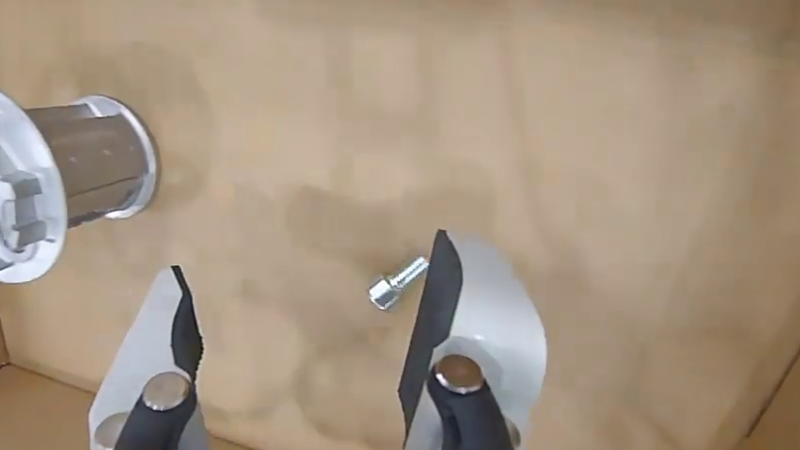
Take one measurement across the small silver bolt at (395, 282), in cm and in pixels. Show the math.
Actual size ≈ 2.2 cm
Edge pixels: (373, 304), (422, 256)
Apparent size = √((422 - 373)² + (304 - 256)²) = 69 px
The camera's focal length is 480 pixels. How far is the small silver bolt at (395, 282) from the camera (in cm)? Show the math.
Depth = focal length × actual size / apparent size = 480 × 2.2 / 69 = 15.3 cm
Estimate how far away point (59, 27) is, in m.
0.168
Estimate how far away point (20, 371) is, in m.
0.240
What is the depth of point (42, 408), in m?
0.221
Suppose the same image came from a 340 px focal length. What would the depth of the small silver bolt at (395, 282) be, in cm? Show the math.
Depth = focal length × actual size / apparent size = 340 × 2.2 / 69 = 10.8 cm
